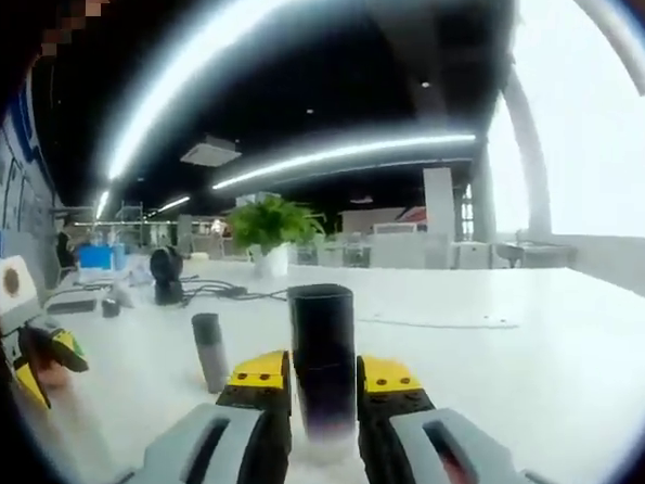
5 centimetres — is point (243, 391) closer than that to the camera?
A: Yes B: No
B: No
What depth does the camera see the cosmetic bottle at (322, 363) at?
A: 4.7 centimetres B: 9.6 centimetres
B: 9.6 centimetres
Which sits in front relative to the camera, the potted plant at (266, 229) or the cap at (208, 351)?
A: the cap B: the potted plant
A: the cap
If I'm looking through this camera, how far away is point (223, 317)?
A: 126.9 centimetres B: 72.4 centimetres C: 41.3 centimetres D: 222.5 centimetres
C: 41.3 centimetres
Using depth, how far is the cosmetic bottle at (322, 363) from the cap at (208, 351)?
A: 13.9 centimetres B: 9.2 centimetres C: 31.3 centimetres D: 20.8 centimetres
A: 13.9 centimetres
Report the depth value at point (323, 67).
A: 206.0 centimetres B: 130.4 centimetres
A: 206.0 centimetres
